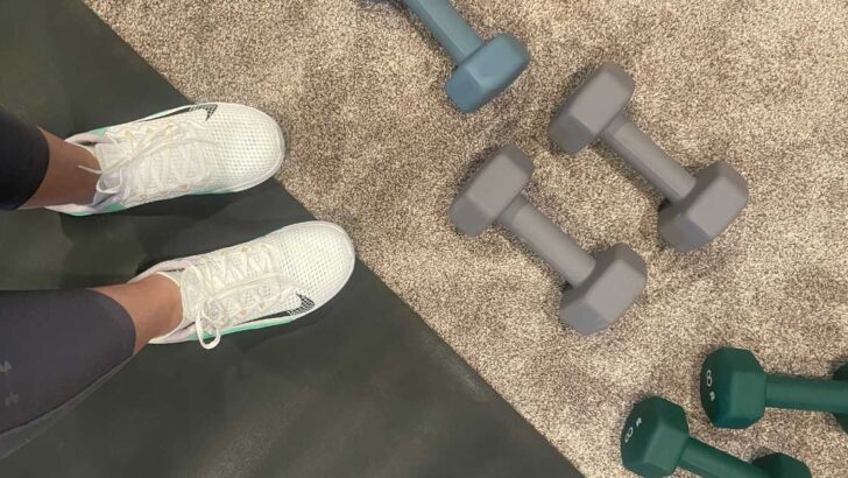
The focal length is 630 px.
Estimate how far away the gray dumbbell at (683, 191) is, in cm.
91.0
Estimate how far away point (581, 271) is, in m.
0.92
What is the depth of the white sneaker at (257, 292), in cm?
94.8
